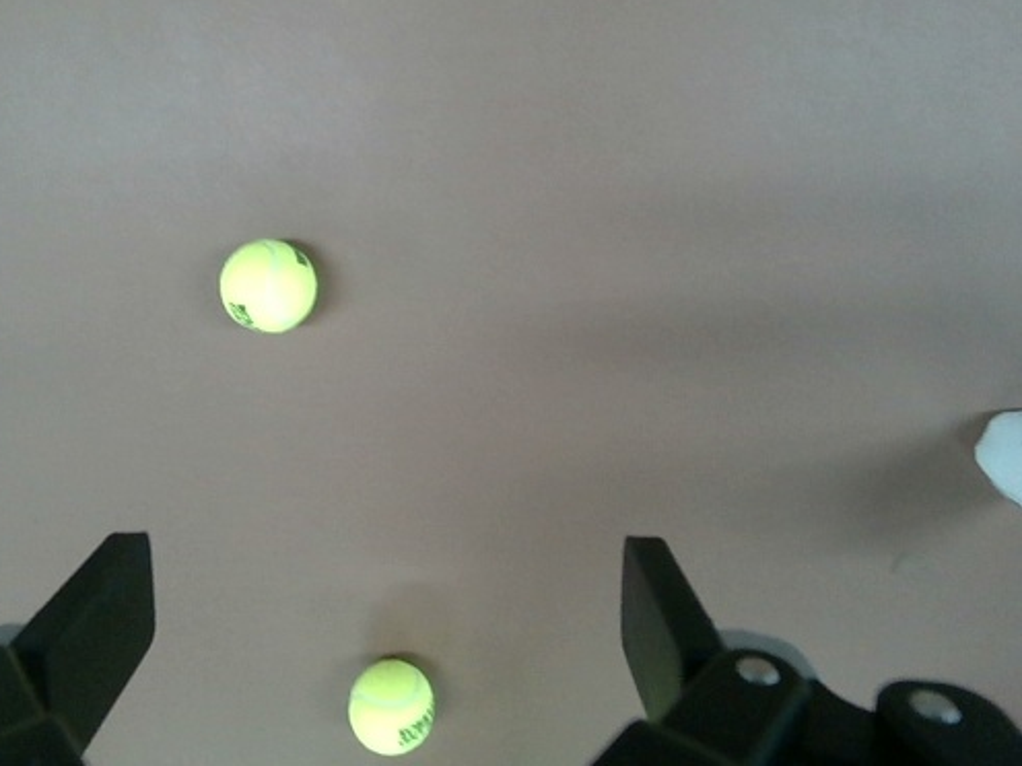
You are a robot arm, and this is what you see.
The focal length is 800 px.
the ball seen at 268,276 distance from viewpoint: 560mm
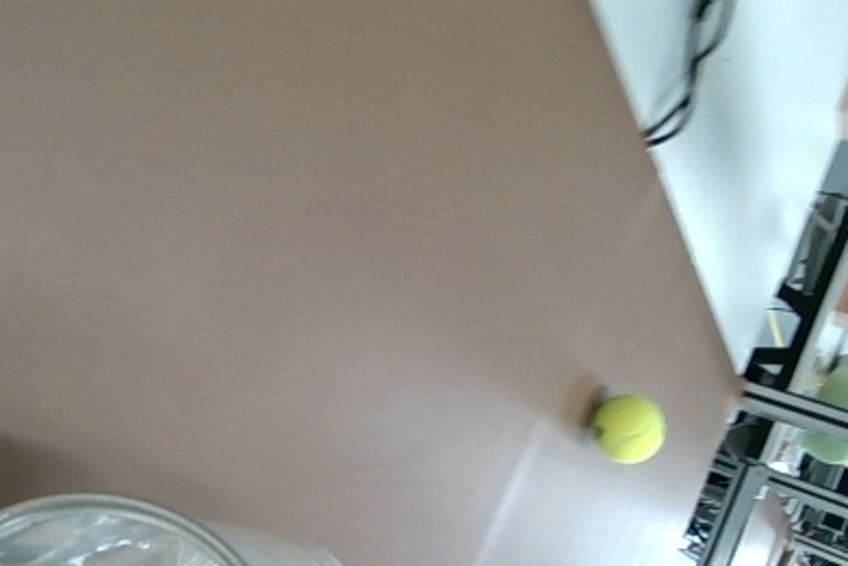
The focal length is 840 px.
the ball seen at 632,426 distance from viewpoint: 778mm
